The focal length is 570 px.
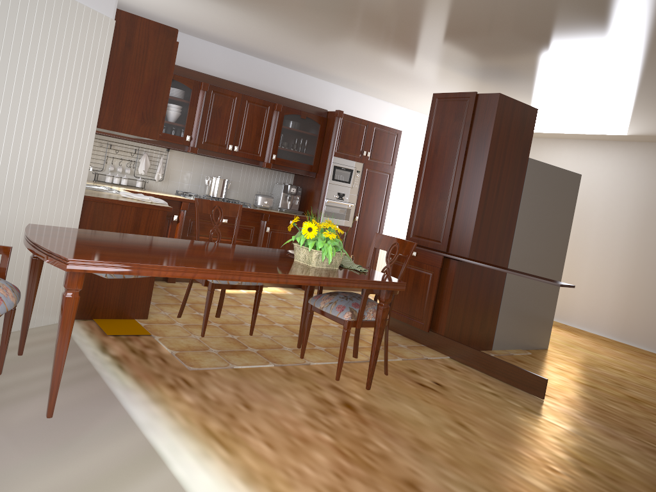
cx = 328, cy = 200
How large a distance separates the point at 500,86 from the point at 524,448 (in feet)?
11.7

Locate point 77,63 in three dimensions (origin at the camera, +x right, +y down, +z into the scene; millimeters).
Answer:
(-1489, -813, 3362)

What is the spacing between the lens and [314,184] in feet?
21.1

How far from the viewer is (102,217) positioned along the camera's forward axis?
12.3 ft

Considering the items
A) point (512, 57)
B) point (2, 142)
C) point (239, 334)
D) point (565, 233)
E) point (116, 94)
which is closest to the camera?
point (2, 142)

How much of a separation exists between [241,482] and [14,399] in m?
1.10

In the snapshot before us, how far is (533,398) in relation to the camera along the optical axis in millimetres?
3887

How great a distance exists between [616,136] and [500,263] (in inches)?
124

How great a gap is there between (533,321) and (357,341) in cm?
278

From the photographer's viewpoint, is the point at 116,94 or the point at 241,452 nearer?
the point at 241,452

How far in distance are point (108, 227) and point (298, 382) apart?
1.63 m

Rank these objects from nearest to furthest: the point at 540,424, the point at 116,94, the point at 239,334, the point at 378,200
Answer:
the point at 540,424 → the point at 116,94 → the point at 239,334 → the point at 378,200

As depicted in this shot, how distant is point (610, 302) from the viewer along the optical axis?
7.03 metres

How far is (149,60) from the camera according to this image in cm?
381

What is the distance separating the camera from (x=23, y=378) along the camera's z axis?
2.67 meters

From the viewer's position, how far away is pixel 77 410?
2.45 meters

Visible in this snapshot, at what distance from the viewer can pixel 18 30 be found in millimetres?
2969

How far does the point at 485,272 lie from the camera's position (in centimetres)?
486

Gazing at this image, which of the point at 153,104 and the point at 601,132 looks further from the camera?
the point at 601,132

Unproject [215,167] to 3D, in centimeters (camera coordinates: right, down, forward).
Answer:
(-122, -36, 616)

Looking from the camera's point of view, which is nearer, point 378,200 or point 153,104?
point 153,104

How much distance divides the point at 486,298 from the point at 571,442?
180cm

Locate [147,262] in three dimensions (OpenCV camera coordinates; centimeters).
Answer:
(-65, 22, 203)
